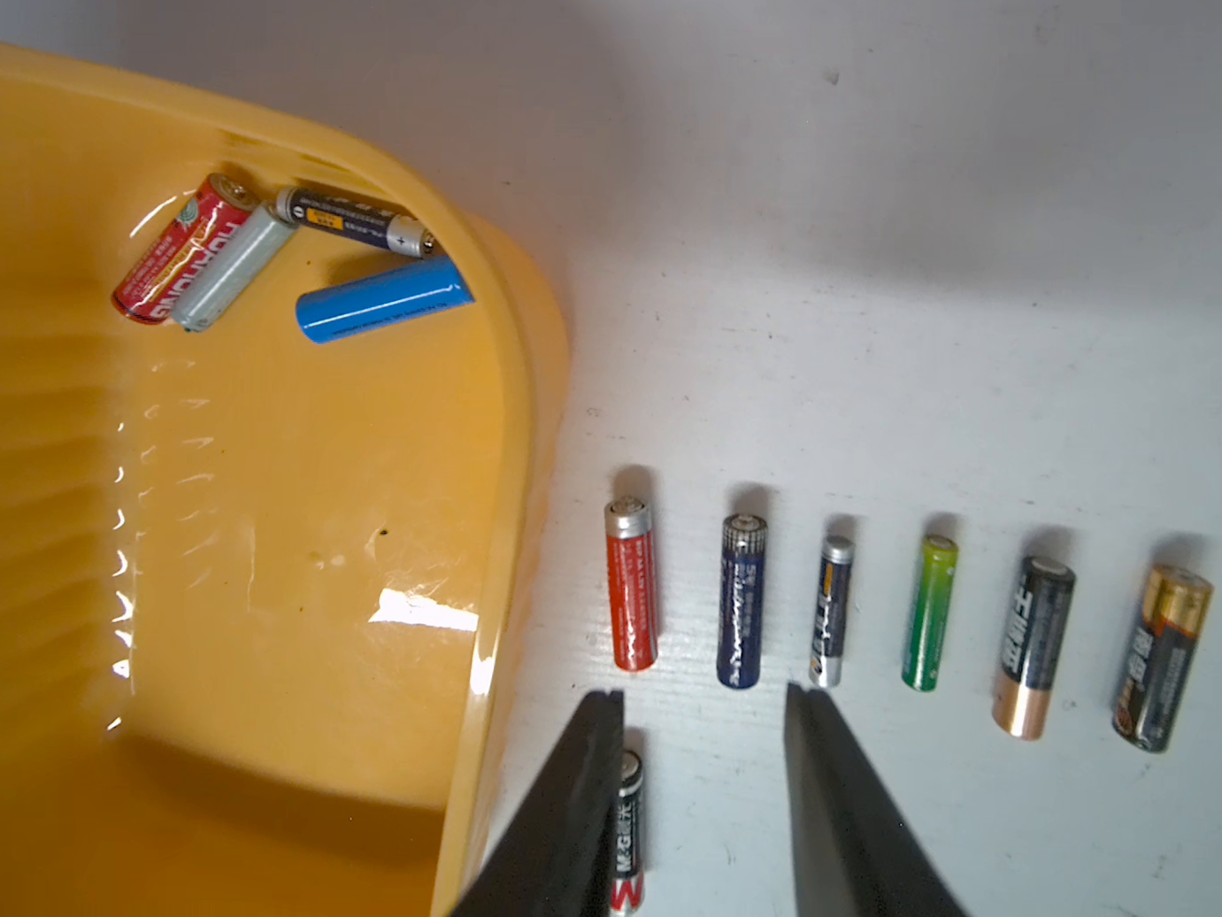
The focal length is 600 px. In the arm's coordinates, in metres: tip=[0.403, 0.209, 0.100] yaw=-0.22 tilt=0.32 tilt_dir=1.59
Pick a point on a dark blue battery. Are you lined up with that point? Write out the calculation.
Dark blue battery: at (746, 531)
Going straight down, the gripper lands at: (719, 526)
Offset right in the image ≈ 0.008 m
Offset up in the image ≈ 0.000 m
Image right, in the arm's axes = (cos(yaw), sin(yaw)) = (cos(-0.22), sin(-0.22)) = (0.976, -0.218)
Image up, in the arm's axes = (-sin(yaw), cos(yaw)) = (0.218, 0.976)
Move = offset right × image right + offset up × image up = 0.008 × (0.976, -0.218) + 0.000 × (0.218, 0.976) = (0.008, -0.002) m
Target = tip + move = (0.403, 0.209) + (0.008, -0.002) = (0.411, 0.207) m
Length of the move = √(0.008² + (-0.002)²) = 0.008 m
Lined up (within 0.02 m)? 0.008 < 0.02, so yes
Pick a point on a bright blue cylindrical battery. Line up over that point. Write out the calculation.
Bright blue cylindrical battery: at (387, 299)
Going straight down, the gripper lands at: (719, 526)
Offset right in the image ≈ -0.092 m
Offset up in the image ≈ 0.059 m
Image right, in the arm's axes = (cos(yaw), sin(yaw)) = (cos(-0.22), sin(-0.22)) = (0.976, -0.218)
Image up, in the arm's axes = (-sin(yaw), cos(yaw)) = (0.218, 0.976)
Move = offset right × image right + offset up × image up = -0.092 × (0.976, -0.218) + 0.059 × (0.218, 0.976) = (-0.077, 0.078) m
Target = tip + move = (0.403, 0.209) + (-0.077, 0.078) = (0.326, 0.287) m
Length of the move = √((-0.077)² + 0.078²) = 0.110 m
Lined up already (within 0.02 m)? 0.110 ≥ 0.02, so no
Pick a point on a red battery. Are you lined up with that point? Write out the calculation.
Red battery: at (221, 203)
Going straight down, the gripper lands at: (719, 526)
Offset right in the image ≈ -0.138 m
Offset up in the image ≈ 0.084 m
Image right, in the arm's axes = (cos(yaw), sin(yaw)) = (cos(-0.22), sin(-0.22)) = (0.976, -0.218)
Image up, in the arm's axes = (-sin(yaw), cos(yaw)) = (0.218, 0.976)
Move = offset right × image right + offset up × image up = -0.138 × (0.976, -0.218) + 0.084 × (0.218, 0.976) = (-0.116, 0.112) m
Target = tip + move = (0.403, 0.209) + (-0.116, 0.112) = (0.287, 0.321) m
Length of the move = √((-0.116)² + 0.112²) = 0.161 m
Lined up (within 0.02 m)? 0.161 ≥ 0.02, so no
